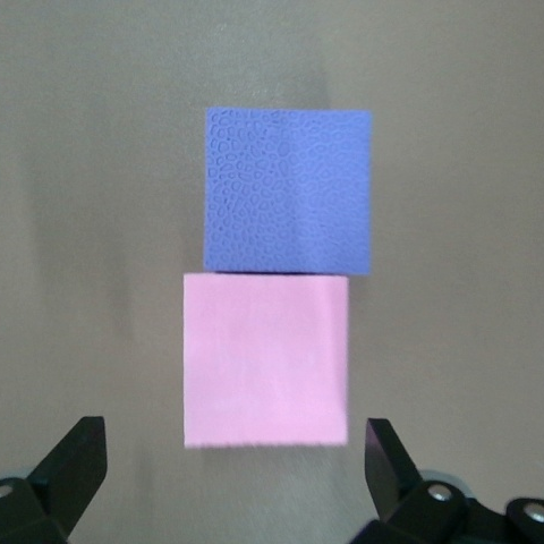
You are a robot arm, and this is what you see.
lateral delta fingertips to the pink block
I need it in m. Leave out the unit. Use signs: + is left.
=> -0.011
